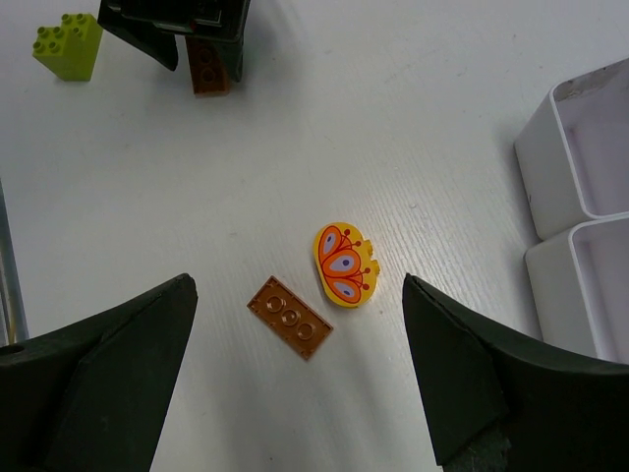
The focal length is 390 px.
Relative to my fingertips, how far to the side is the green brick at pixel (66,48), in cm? left 22.9
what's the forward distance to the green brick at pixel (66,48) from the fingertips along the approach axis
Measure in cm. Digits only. 28.3
